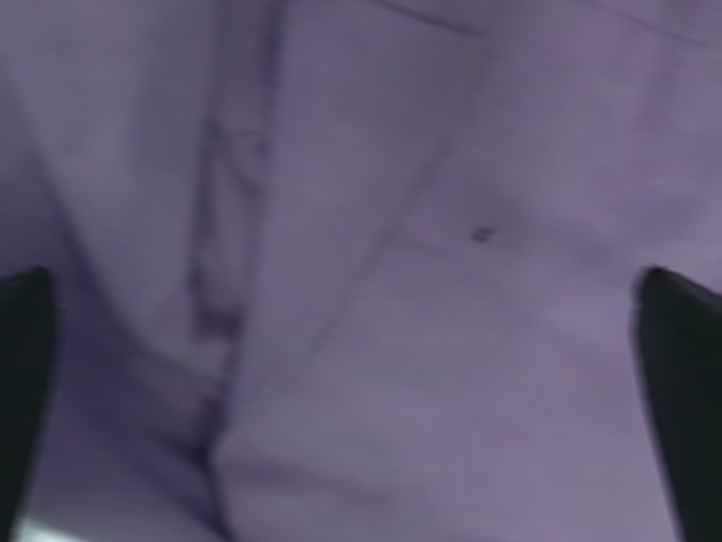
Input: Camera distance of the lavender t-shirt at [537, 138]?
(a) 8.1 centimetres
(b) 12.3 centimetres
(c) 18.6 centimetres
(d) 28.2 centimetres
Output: (c)
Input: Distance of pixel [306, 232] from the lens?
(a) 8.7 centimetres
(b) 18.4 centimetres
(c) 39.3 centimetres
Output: (b)
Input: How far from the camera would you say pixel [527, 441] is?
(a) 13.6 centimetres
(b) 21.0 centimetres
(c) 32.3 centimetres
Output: (b)
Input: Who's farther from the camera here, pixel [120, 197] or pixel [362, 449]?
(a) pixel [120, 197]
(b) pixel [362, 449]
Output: (b)
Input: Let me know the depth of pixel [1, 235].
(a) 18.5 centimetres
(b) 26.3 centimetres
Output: (a)
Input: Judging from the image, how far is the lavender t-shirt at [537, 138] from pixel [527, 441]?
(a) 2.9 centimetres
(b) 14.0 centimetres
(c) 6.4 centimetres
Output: (c)
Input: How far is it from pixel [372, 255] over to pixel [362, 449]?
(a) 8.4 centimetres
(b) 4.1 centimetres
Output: (b)
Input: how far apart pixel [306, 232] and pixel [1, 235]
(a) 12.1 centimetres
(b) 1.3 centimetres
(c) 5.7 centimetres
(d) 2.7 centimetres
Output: (c)
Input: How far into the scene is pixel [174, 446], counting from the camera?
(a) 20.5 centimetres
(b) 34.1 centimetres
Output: (a)
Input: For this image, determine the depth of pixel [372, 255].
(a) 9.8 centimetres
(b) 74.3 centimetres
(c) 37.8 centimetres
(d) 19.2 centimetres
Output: (d)
